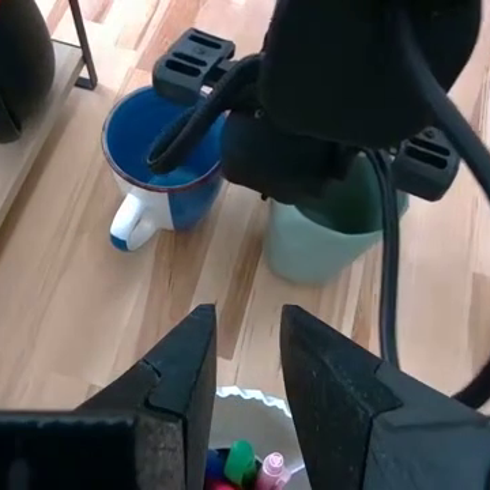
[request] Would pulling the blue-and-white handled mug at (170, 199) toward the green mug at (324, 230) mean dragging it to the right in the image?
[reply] yes
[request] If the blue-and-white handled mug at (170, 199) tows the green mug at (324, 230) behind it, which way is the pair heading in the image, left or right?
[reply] left
